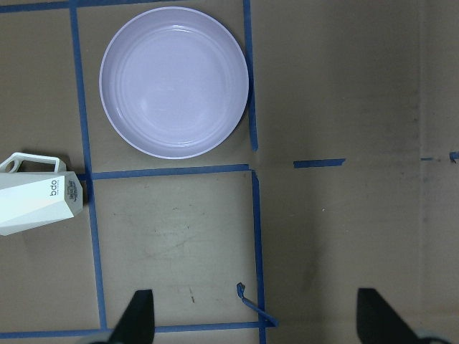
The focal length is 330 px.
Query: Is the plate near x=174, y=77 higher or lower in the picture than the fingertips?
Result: Higher.
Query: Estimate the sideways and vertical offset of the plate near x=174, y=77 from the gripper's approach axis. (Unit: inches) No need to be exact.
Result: Left by 4in; up by 6in.
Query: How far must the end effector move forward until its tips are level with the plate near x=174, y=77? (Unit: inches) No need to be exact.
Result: Around 12in.
